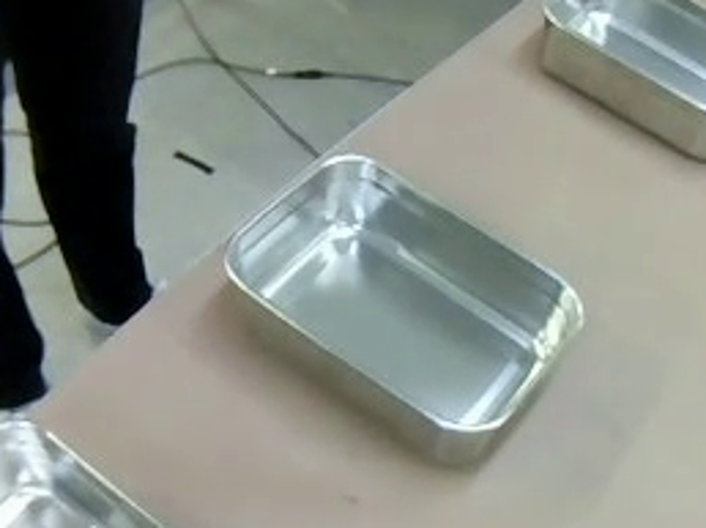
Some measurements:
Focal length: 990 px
How far away does the spot at 699,337 sit from the point where this was shot (centimetres)? No need to be exact. Leave out the unit.

62

Compare the depth of the spot at 173,146 and the spot at 140,441; which is closer to the camera?

spot at 140,441

is the spot at 433,181 further away than 40 cm from cam

Yes.

i need the depth for the spot at 638,430
Use centimetres. No need to be exact. Leave out the unit.

56

In this picture, how far from the camera is the spot at 269,384 (centimetres)? No need to be exact. Leave out the unit.

56

Need depth of the spot at 39,362 from the camera. Use centimetres. No need to be exact. Leave out the unit.

145

